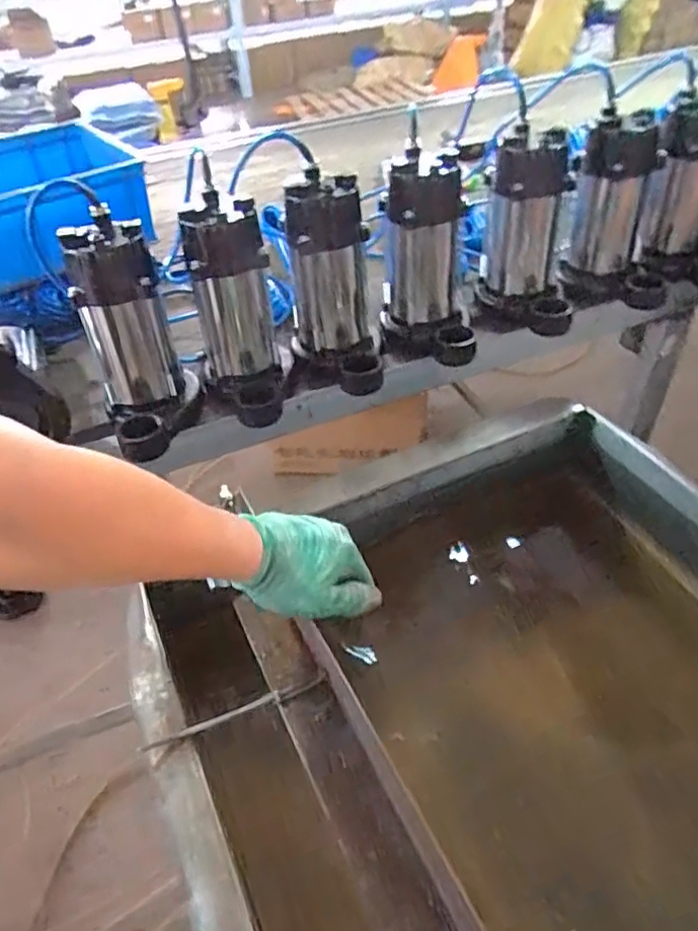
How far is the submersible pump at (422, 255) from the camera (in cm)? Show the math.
Endpoints: (417, 145), (437, 362)
Actual span ≈ 27.8 cm
Apparent span = √((437 - 417)² + (362 - 145)²) = 218 px
Focal length ≈ 620 px
Depth = focal length × actual span / apparent span = 620 × 27.8 / 218 = 79.1 cm
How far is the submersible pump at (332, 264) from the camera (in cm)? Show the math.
Endpoints: (316, 163), (343, 390)
Actual span ≈ 28.0 cm
Apparent span = √((343 - 316)² + (390 - 163)²) = 229 px
Depth = focal length × actual span / apparent span = 620 × 28.0 / 229 = 75.8 cm
